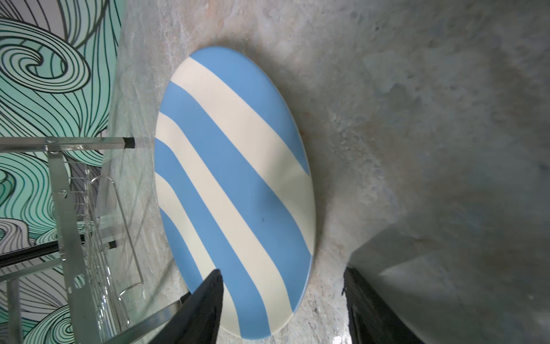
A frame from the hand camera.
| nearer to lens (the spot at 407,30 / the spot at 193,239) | the spot at 407,30 |
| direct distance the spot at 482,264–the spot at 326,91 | 86 mm |
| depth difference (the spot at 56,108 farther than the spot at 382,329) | 302 mm |
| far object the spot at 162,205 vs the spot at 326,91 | the spot at 162,205 |
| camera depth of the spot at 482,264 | 66 mm |
